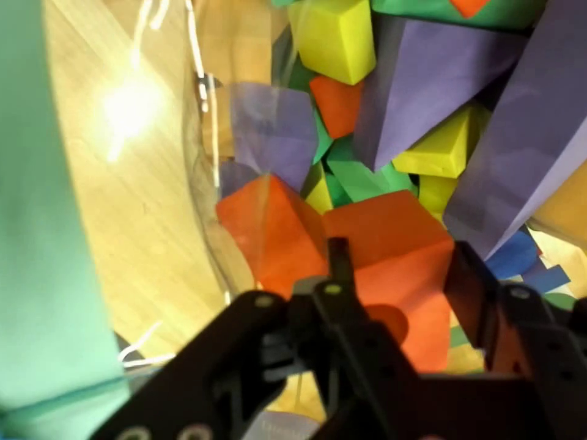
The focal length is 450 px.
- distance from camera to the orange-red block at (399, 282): 15.5 cm
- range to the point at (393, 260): 15.1 cm
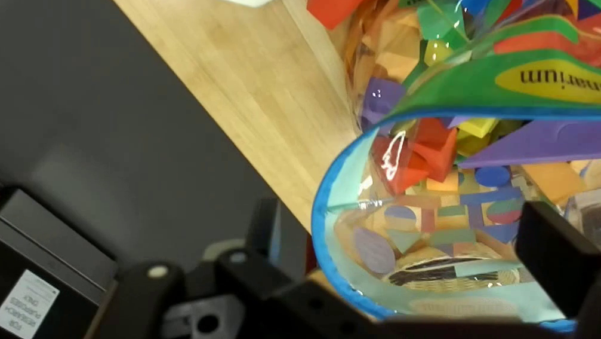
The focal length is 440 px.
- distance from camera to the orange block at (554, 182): 44.2 cm
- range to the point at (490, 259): 42.7 cm
